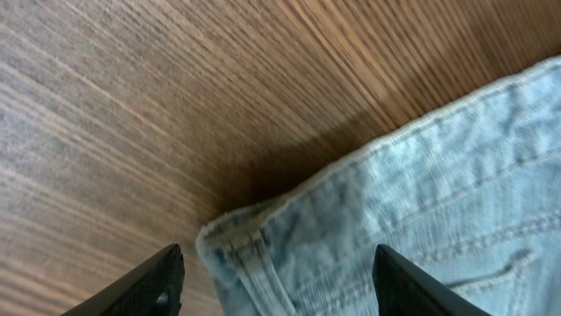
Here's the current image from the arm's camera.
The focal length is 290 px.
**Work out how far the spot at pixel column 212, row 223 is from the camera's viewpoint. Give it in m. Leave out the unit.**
0.106

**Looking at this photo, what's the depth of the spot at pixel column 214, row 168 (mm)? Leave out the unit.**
100

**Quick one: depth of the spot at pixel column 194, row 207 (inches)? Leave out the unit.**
4.0

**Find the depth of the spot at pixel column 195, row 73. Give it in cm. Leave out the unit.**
8.8

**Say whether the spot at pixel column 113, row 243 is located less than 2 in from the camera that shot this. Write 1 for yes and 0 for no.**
0

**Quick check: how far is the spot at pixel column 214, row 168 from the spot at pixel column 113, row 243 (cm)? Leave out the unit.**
4.4

